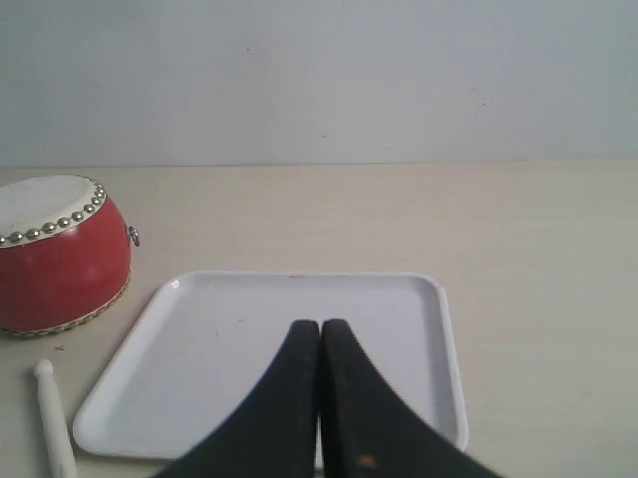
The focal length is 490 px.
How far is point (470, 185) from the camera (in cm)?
60.2
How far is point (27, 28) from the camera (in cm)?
63.6
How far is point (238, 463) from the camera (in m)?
0.06
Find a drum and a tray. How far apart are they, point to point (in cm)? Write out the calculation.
Drum: pixel (60, 259), depth: about 39.3 cm
Tray: pixel (250, 340), depth: about 40.0 cm
Gap in the image plane: about 16.4 cm
Depth gap = 40.0 - 39.3 = 0.7 cm
Total distance = sqrt(gap in the image plane^2 + depth gap^2) = sqrt(16.4^2 + 0.7^2) = 16.4 cm
